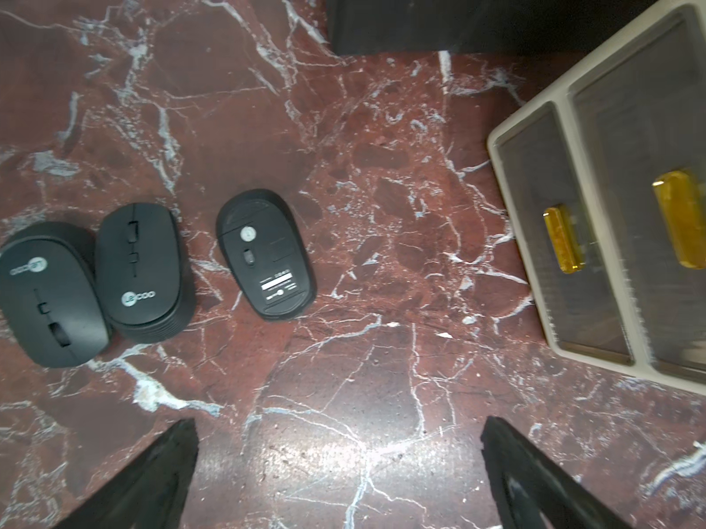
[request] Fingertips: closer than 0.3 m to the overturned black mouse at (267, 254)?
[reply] Yes.
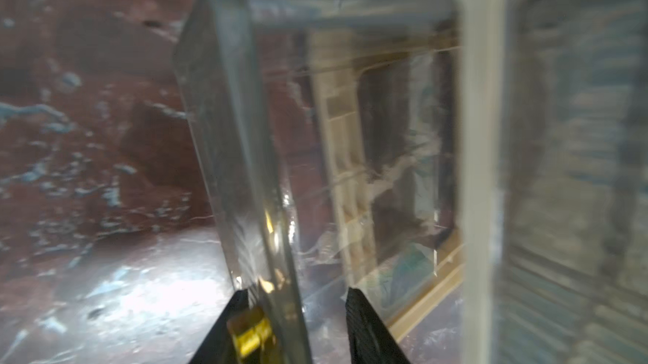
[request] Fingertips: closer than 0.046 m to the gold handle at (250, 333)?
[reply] Yes.
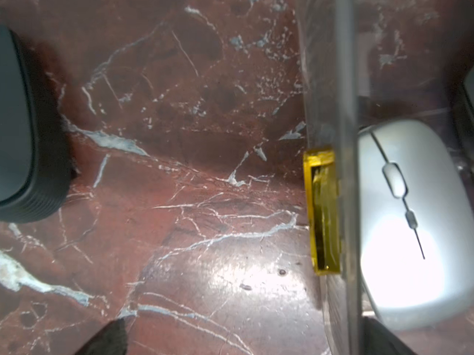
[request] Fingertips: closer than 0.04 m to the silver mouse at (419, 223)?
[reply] No.
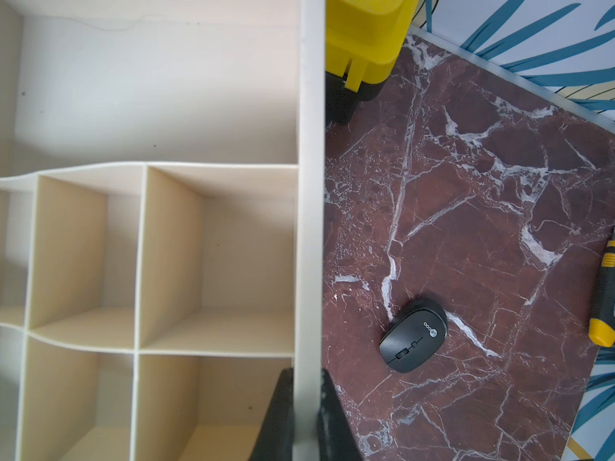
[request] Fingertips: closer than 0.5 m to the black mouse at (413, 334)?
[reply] Yes.
